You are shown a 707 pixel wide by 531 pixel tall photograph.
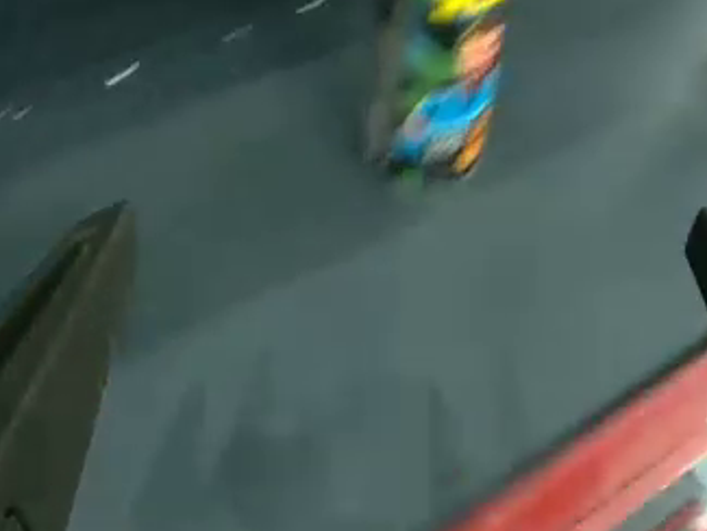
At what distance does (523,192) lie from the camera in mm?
408

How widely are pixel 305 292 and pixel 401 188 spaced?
0.090m

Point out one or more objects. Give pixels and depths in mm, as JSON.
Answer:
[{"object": "green can", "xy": [444, 9], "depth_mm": 317}]

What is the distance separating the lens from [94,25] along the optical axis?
399mm

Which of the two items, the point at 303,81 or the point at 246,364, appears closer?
the point at 246,364

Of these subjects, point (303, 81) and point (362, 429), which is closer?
point (362, 429)

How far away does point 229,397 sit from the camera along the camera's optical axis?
1.088 feet

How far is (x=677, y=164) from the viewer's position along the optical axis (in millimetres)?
423

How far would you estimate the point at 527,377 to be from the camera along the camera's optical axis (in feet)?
1.100

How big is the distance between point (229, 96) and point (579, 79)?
9.21 inches

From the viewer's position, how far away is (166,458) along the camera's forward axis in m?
0.314

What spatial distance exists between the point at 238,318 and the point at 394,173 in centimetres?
12.5

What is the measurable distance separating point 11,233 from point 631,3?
46.5 cm

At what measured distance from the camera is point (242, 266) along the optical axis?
0.378 meters

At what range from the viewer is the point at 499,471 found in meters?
0.307

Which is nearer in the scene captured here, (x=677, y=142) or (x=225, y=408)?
(x=225, y=408)

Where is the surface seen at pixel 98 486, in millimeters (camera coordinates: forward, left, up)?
(306, 109, -95)

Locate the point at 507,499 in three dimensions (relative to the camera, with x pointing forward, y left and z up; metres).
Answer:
(0.301, -0.066, -0.100)
